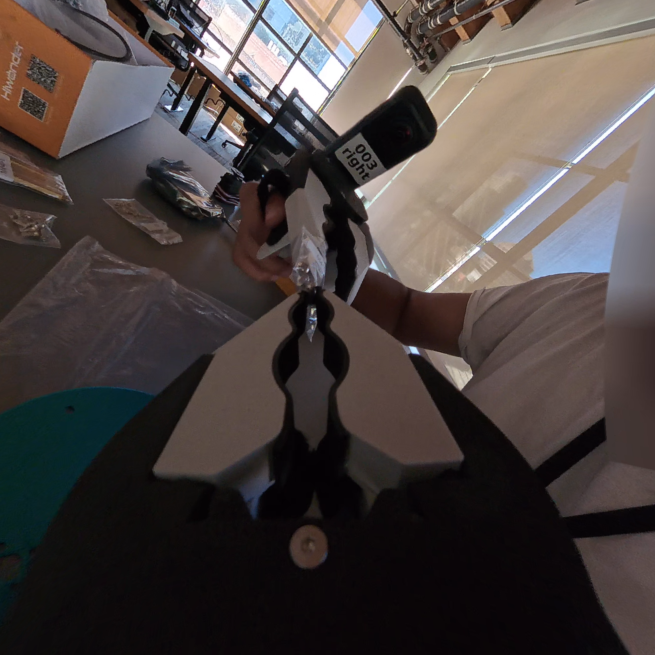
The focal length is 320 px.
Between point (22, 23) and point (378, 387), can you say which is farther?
point (22, 23)

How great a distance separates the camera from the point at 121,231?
10.30 inches

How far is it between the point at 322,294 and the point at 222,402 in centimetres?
6.4

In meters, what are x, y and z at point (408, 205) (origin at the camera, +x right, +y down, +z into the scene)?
(0.913, -1.382, 3.654)

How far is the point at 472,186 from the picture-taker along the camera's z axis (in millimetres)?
2911

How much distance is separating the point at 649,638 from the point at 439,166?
13.177 ft

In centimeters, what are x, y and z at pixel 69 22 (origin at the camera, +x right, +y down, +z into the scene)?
(-27.5, -32.4, 32.7)

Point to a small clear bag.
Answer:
(306, 263)

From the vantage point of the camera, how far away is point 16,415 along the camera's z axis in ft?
0.43

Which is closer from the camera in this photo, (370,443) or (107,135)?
(370,443)

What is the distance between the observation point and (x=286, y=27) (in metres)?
4.89

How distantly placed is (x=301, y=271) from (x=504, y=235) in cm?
269.8

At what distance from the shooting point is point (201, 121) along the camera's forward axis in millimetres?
3976

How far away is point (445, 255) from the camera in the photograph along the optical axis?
275.7cm

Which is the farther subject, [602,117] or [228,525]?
[602,117]

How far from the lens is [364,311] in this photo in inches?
17.91

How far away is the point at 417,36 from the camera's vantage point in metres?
4.91

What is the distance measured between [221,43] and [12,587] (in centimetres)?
665.8

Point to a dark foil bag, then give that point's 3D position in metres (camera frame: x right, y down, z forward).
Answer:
(181, 189), at (-0.164, -0.156, 0.353)
